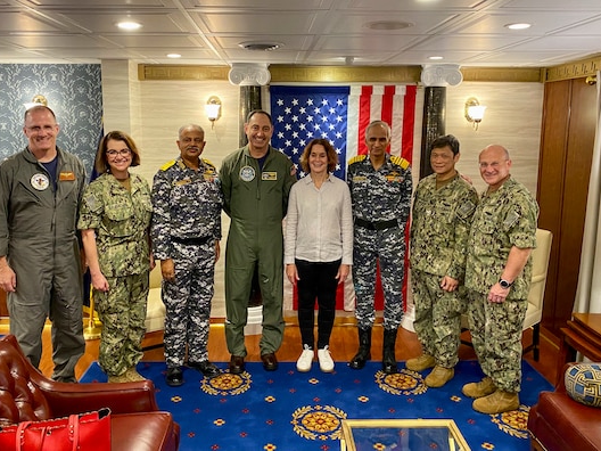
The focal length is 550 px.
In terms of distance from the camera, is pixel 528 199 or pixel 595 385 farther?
pixel 528 199

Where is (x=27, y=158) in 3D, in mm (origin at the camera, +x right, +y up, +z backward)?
(-1570, 384, -3135)

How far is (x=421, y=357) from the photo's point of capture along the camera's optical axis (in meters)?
4.06

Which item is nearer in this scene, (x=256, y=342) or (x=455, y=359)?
(x=455, y=359)

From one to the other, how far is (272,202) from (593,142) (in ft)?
8.51

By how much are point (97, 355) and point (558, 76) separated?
4.44 m

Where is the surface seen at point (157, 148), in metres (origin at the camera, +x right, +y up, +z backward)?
(-1.29, 0.69, -4.94)

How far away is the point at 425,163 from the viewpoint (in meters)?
4.87

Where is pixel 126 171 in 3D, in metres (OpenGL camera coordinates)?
(-1.09, 0.34, -3.43)

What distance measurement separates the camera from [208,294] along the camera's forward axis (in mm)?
3785

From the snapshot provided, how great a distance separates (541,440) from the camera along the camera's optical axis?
2.80 metres

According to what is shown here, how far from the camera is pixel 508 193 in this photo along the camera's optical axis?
3184 millimetres

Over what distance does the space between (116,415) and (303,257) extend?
172 cm

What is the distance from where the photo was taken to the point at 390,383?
382 centimetres

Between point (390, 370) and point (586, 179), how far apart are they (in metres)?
2.21

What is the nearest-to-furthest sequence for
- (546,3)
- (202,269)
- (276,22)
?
(546,3)
(276,22)
(202,269)

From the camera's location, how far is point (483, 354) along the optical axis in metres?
3.49

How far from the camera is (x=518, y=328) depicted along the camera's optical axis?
3.29 meters

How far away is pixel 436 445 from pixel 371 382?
136 centimetres

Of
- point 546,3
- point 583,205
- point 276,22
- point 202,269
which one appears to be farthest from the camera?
point 583,205

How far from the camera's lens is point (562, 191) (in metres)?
4.75

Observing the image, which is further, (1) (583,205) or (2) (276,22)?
(1) (583,205)

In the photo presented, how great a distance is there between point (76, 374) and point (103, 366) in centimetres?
57
